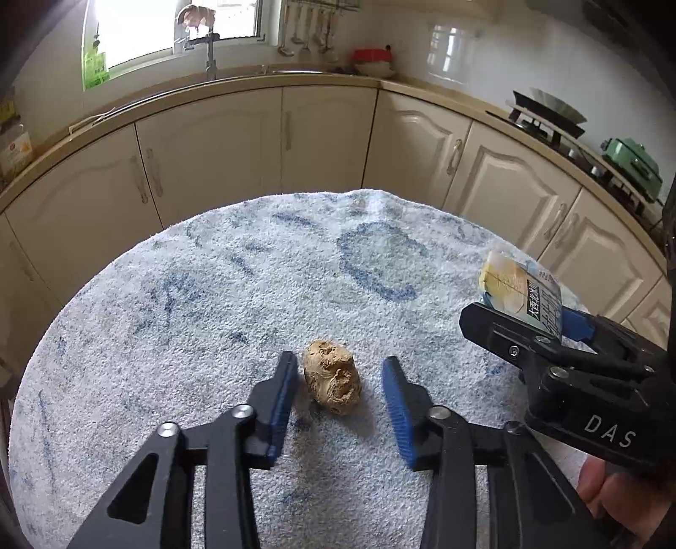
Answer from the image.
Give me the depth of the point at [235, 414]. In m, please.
The camera is 0.076 m from the point at [235, 414].

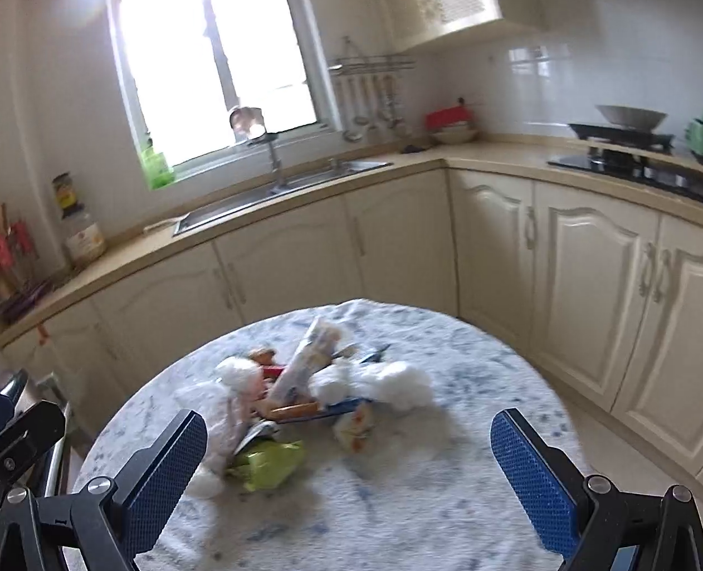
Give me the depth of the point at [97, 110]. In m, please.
The camera is 0.943 m from the point at [97, 110].

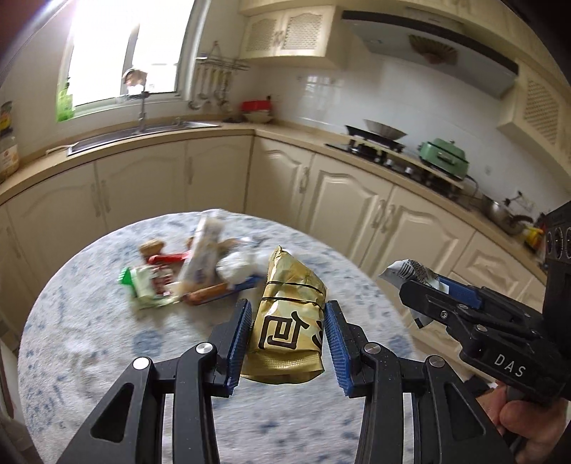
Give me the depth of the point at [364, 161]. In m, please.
The camera is 0.853 m from the point at [364, 161].

